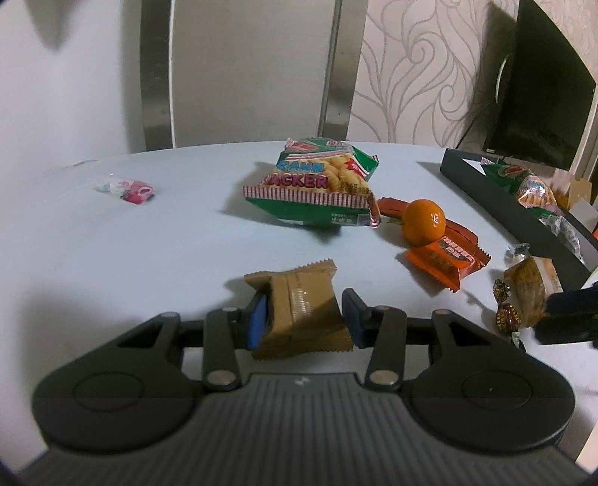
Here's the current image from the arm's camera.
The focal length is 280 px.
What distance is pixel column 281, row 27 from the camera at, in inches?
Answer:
14.6 inches
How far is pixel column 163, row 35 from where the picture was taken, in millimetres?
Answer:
313 millimetres
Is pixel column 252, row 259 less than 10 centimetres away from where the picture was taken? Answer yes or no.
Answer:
no
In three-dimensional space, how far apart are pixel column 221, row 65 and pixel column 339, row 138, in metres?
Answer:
0.264 metres
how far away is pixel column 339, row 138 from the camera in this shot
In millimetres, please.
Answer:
524 millimetres
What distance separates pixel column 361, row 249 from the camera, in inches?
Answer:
9.2 inches
